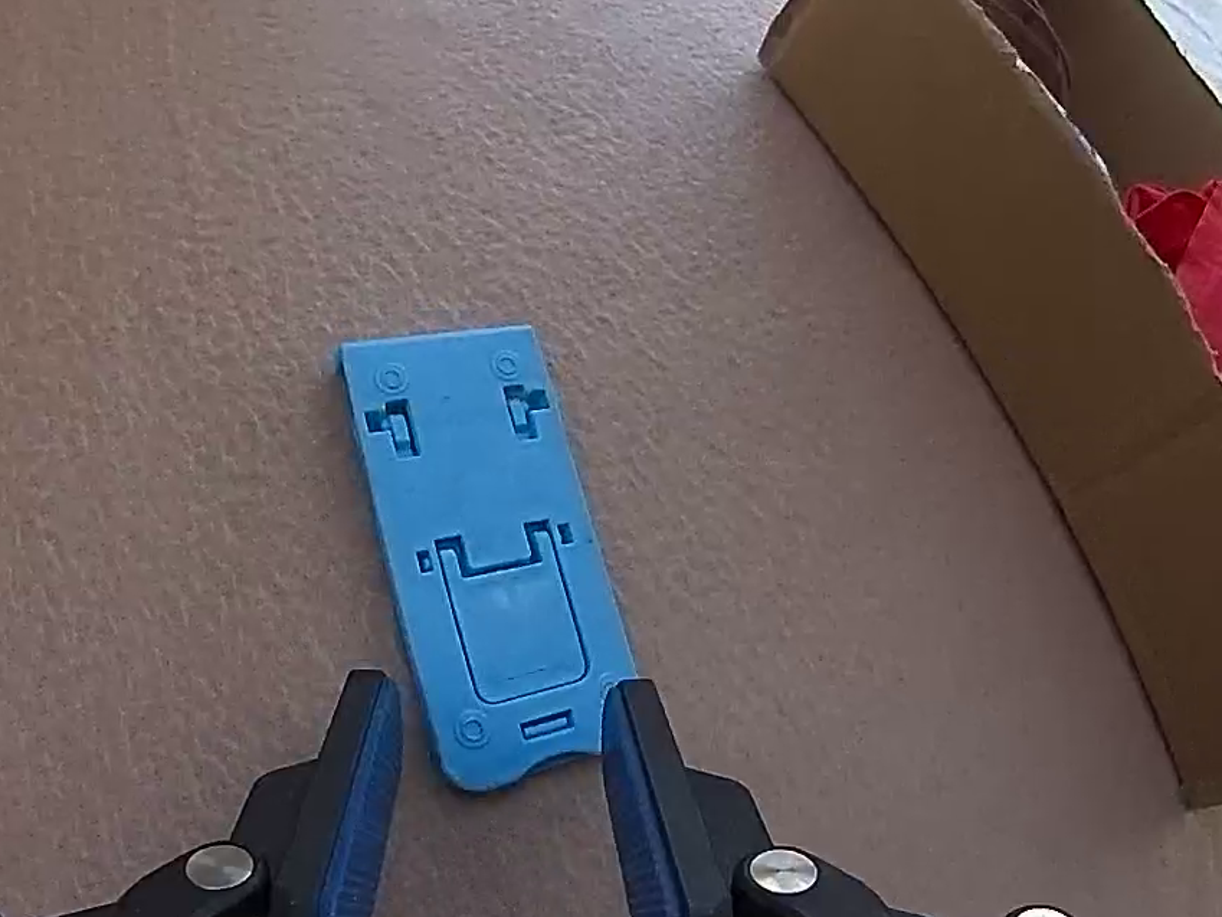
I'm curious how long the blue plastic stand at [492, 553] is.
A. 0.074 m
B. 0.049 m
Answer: A. 0.074 m
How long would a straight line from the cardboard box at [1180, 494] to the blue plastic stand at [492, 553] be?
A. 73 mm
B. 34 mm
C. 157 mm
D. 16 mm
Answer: C. 157 mm
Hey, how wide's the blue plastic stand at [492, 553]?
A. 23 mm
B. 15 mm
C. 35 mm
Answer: C. 35 mm
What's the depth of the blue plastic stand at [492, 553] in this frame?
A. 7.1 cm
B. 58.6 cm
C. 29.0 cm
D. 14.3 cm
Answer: D. 14.3 cm
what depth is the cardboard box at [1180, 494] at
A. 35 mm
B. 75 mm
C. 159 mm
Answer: C. 159 mm
